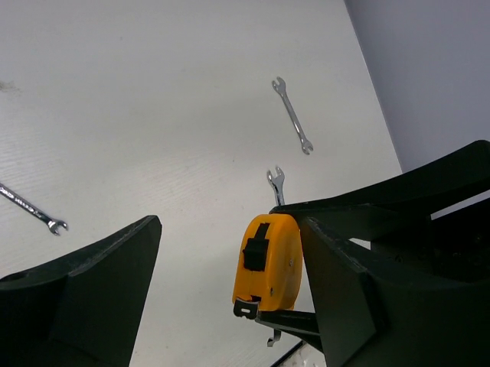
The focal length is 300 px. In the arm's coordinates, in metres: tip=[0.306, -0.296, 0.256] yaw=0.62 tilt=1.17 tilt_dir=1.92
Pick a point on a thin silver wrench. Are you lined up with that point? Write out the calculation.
Thin silver wrench: pixel (279, 86)
Spot straight below the gripper: (129, 237)
Offset right in the picture ≈ 0.213 m
Offset up in the picture ≈ 0.251 m
Picture right, in the arm's axes = (cos(yaw), sin(yaw)) = (cos(0.62), sin(0.62)) = (0.814, 0.581)
Picture up, in the arm's axes = (-sin(yaw), cos(yaw)) = (-0.581, 0.814)
Move = offset right · picture right + offset up · picture up = 0.213 · (0.814, 0.581) + 0.251 · (-0.581, 0.814) = (0.028, 0.328) m
Target = tip + move = (0.306, -0.296) + (0.028, 0.328) = (0.334, 0.032) m
Length of the move = √(0.028² + 0.328²) = 0.329 m
Lined up (within 0.02 m)? 0.329 ≥ 0.02, so no
